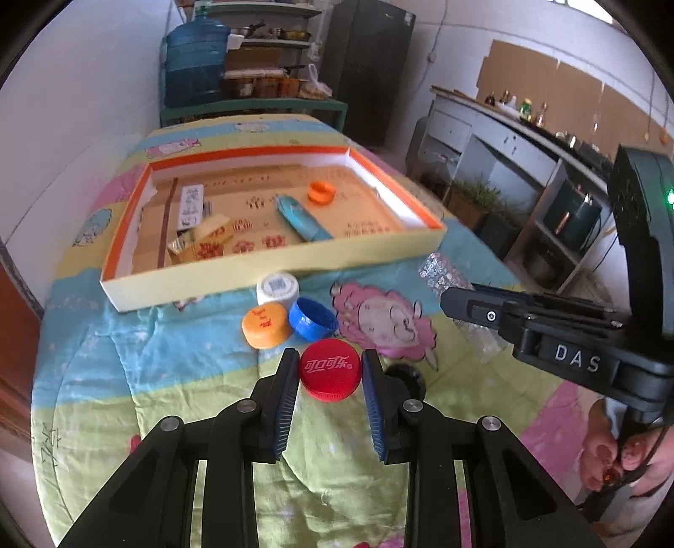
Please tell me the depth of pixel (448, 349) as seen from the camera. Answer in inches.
Estimated at 7 in.
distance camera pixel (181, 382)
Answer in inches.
I'd say 5 in.
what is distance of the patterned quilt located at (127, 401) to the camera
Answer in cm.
Depth: 11 cm.
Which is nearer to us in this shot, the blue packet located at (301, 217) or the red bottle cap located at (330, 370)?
The nearer one is the red bottle cap.
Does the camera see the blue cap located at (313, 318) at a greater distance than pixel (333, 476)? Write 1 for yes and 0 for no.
1
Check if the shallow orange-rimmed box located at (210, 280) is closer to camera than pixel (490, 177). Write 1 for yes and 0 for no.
1
